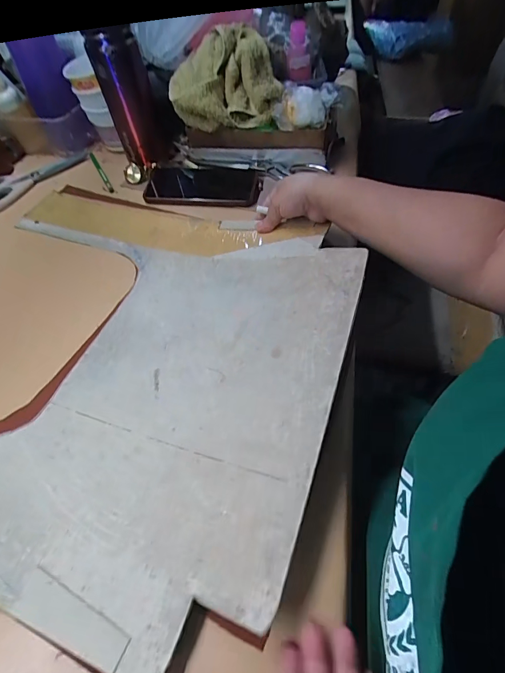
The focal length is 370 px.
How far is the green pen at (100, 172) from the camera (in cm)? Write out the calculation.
Opposite edges: (90, 152), (112, 193)
True span parallel to the image plane ≈ 7.9 cm
Span in pixels = sqrt((112 - 90)^2 + (193 - 152)^2) = 47 px
Depth = focal length * true span / span in pixels = 370 * 7.9 / 47 = 62.2 cm
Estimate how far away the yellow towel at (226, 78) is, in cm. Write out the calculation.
Opposite edges: (168, 85), (282, 85)
True span parallel to the image plane ≈ 16.4 cm
Span in pixels = 282 - 168 = 114 px
Depth = focal length * true span / span in pixels = 370 * 16.4 / 114 = 53.2 cm
